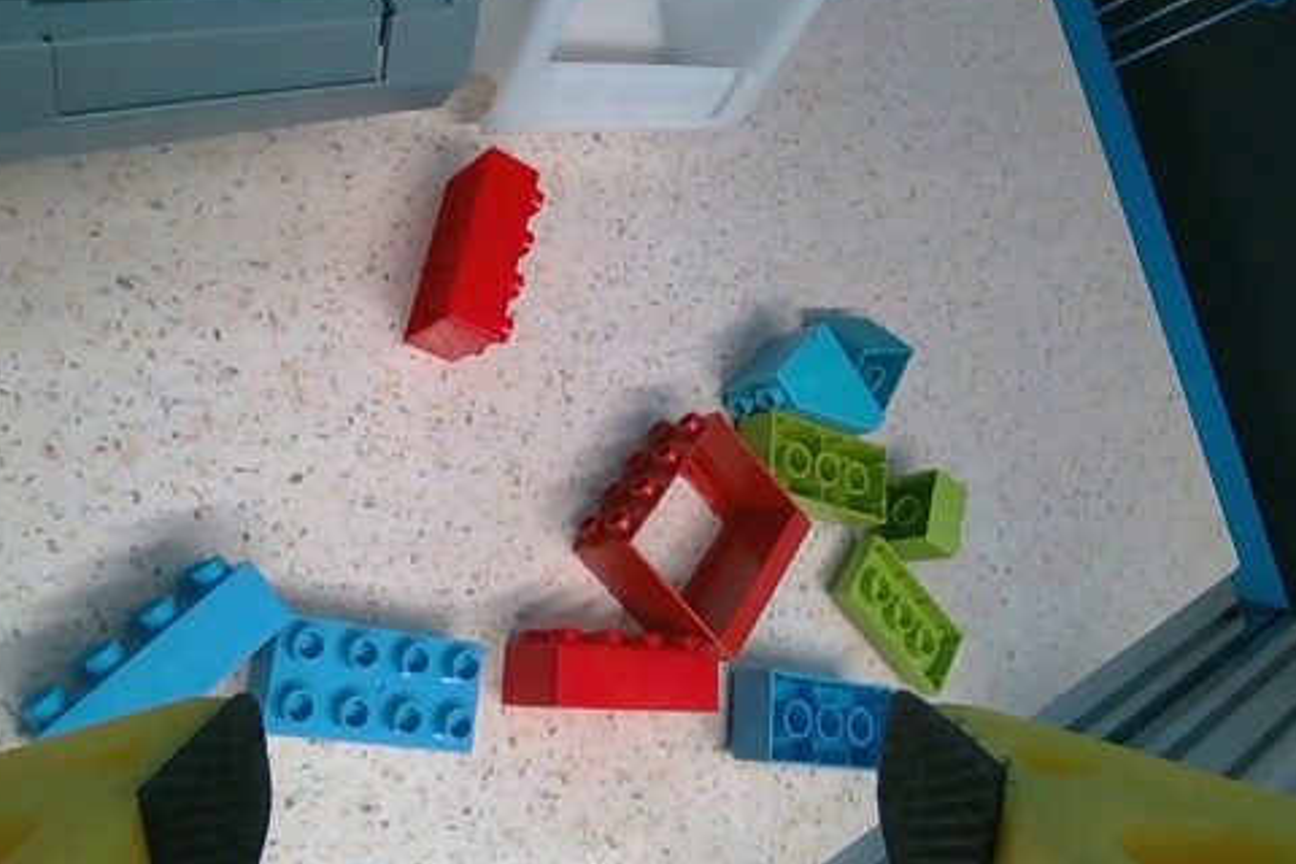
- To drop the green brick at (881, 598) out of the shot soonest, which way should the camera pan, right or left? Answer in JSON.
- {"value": "left"}
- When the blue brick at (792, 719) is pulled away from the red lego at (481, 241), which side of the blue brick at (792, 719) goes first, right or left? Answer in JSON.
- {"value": "right"}
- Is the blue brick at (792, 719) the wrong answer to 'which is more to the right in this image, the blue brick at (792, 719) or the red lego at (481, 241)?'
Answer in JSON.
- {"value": "no"}
